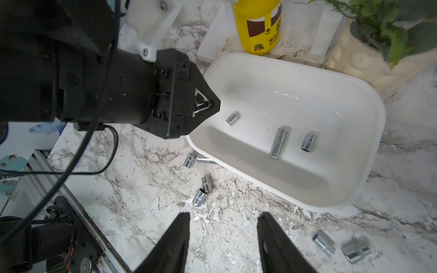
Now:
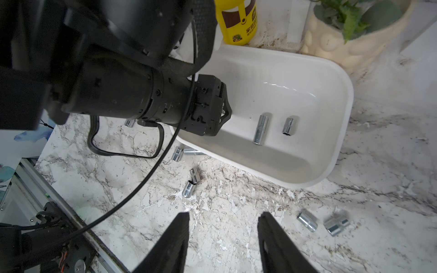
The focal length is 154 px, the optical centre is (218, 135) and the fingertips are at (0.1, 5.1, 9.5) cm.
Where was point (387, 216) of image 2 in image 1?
[412, 248]
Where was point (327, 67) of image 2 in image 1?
[356, 86]
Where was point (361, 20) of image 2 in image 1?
[407, 43]
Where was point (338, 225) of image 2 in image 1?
[357, 253]
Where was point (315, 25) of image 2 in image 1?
[347, 41]
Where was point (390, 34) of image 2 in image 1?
[432, 58]
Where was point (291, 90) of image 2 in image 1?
[313, 105]
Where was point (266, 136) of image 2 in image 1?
[283, 151]
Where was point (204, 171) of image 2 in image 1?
[216, 180]
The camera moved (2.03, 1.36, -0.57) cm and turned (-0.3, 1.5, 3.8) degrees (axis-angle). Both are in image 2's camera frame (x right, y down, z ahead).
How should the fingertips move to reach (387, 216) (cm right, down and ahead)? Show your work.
Match in image 1: (412, 248)
Lens distortion: small
With the camera's turn undone = (412, 248) rotated by (0.3, -1.5, -3.8) degrees = (408, 231)
Parallax in x = 408 - 387 = 21 px
Pixels from centre = 408 - 218 = 190 px
Depth = (focal length * move right - pixels from centre * move ahead) / parallax = (154 * 2.03 - 190 * (-0.57)) / 21 = (312.62 - (-108.3)) / 21 = 420.92 / 21 = 20.0 cm
Right of the camera ≈ 22.1 cm
Down from the camera ≈ 9.9 cm
From the fingertips = (right, down, depth) - fingertips = (22.1, 9.9, 20.0) - (0.1, 5.1, 9.5) = (22.0, 4.8, 10.5) cm
Between the fingers? no
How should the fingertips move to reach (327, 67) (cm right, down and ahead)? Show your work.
Match in image 1: (356, 86)
Lens distortion: small
With the camera's turn undone = (356, 86) rotated by (0.3, -1.5, -3.8) degrees = (346, 77)
Parallax in x = 346 - 327 = 19 px
Pixels from centre = 346 - 218 = 128 px
Depth = (focal length * move right - pixels from centre * move ahead) / parallax = (154 * 2.03 - 128 * (-0.57)) / 19 = (312.62 - (-72.96)) / 19 = 385.58 / 19 = 20.3 cm
Right of the camera ≈ 14.3 cm
Down from the camera ≈ -8.4 cm
From the fingertips = (right, down, depth) - fingertips = (14.3, -8.4, 20.3) - (0.1, 5.1, 9.5) = (14.2, -13.5, 10.8) cm
Between the fingers? no
